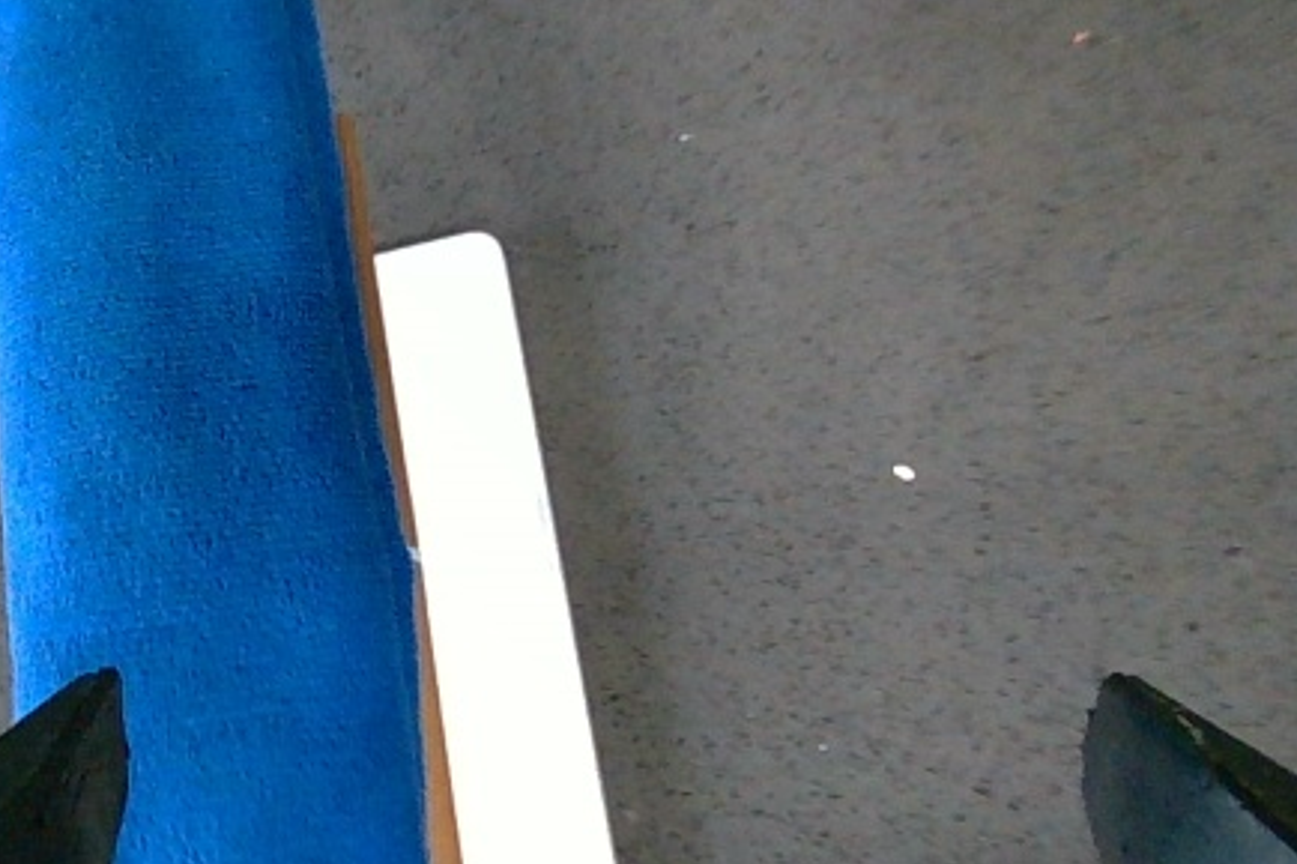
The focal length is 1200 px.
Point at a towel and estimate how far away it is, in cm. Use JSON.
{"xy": [174, 542], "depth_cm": 24.3}
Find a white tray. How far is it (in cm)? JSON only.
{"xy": [506, 605], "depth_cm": 39.0}
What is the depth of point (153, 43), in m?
0.27
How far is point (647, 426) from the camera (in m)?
0.40
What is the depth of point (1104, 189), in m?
0.39
